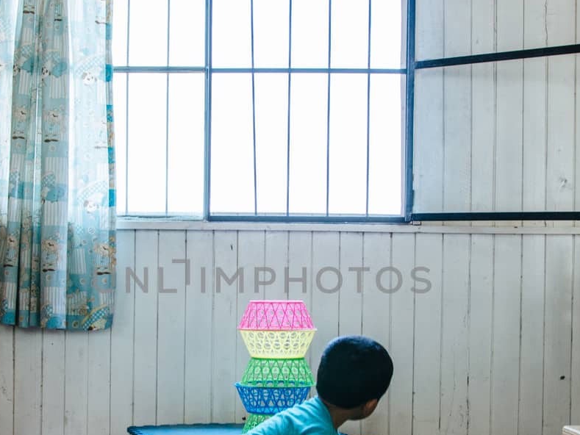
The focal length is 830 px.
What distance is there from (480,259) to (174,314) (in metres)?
1.45

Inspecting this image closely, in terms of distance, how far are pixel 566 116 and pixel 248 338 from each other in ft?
5.94

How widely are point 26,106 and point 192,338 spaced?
129cm

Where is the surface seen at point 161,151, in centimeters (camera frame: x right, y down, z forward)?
(-61, -31, 397)

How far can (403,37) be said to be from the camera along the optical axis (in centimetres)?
403

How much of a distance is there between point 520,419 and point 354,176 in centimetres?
137

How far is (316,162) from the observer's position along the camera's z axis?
398cm

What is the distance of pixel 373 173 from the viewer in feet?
13.1

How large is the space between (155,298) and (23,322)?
23.8 inches

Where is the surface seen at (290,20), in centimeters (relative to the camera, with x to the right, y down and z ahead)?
(0, -92, 402)

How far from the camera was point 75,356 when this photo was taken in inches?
150

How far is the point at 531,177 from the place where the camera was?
155 inches

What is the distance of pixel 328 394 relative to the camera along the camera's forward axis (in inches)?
99.8

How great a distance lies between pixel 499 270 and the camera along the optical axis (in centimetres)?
392

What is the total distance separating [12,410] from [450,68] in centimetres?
258

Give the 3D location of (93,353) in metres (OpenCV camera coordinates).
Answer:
(-0.91, 0.63, 3.82)

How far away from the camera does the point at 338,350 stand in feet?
8.24

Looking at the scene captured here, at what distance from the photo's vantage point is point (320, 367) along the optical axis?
2.55 metres
